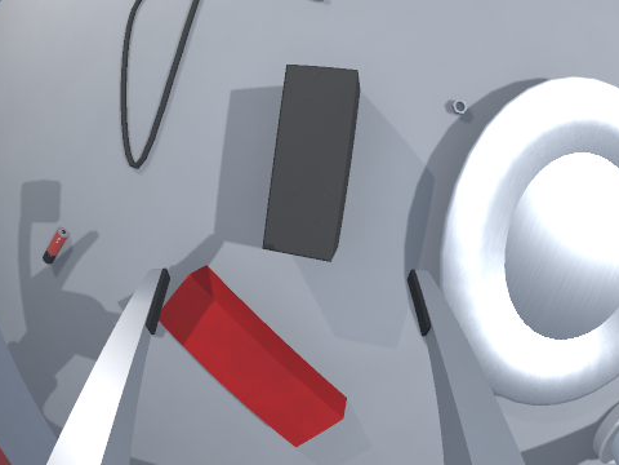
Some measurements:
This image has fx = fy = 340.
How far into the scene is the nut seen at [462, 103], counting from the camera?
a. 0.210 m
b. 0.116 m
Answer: a
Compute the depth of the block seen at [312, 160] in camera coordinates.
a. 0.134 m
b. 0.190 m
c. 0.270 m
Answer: b
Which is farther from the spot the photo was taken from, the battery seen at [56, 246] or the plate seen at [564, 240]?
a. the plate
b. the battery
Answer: b
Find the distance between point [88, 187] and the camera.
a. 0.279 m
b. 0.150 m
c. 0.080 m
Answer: a
